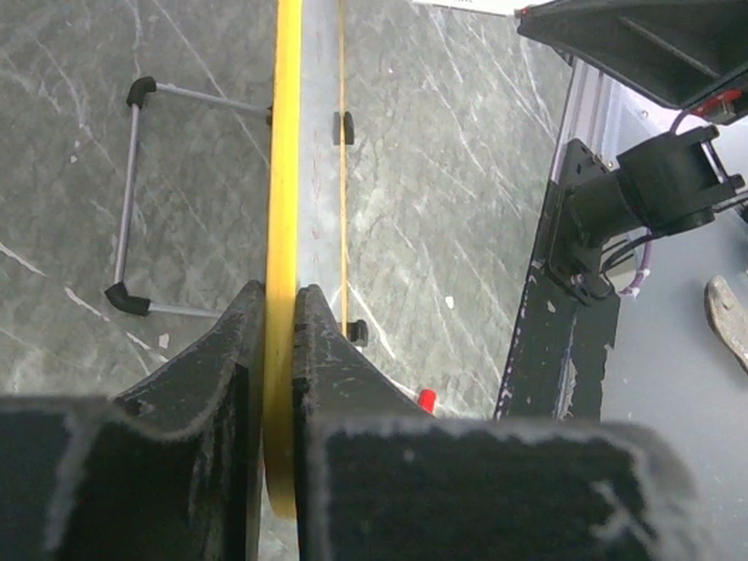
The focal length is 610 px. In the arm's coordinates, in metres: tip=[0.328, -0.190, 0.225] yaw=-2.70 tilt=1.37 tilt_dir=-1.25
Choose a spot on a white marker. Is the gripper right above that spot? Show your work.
White marker: pixel (490, 0)
Going straight down, the gripper lands at: (78, 411)
Error right in the picture ≈ 0.084 m
Error up in the picture ≈ 0.137 m
Picture right, in the arm's axes = (cos(yaw), sin(yaw)) = (cos(-2.70), sin(-2.70)) = (-0.904, -0.427)
Picture up, in the arm's axes = (-sin(yaw), cos(yaw)) = (0.427, -0.904)
Move = error right · picture right + error up · picture up = 0.084 · (-0.904, -0.427) + 0.137 · (0.427, -0.904) = (-0.017, -0.160) m
New position = tip + move = (0.328, -0.190) + (-0.017, -0.160) = (0.311, -0.350) m
Distance to move = √((-0.017)² + (-0.160)²) = 0.161 m
Lined up (within 0.02 m)? 0.161 ≥ 0.02, so no
